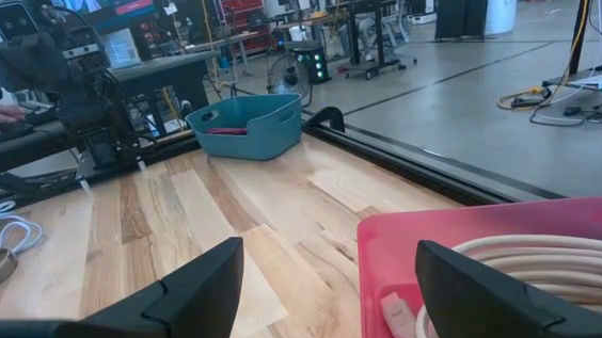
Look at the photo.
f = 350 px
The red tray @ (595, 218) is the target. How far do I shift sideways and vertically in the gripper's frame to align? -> 19.8 centimetres to the right, then 4.6 centimetres down.
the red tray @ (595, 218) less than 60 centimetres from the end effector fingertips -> Yes.
